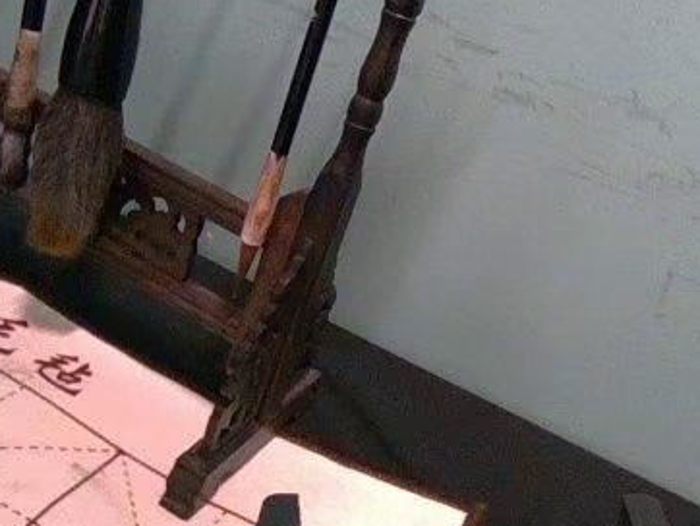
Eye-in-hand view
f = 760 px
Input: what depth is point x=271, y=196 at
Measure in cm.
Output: 27.9
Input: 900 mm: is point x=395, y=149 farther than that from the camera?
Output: no
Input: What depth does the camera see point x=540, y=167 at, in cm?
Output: 35.6
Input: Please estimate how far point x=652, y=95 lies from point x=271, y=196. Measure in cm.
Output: 17.8
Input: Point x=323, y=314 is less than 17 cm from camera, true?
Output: no
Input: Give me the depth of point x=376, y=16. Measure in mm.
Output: 374
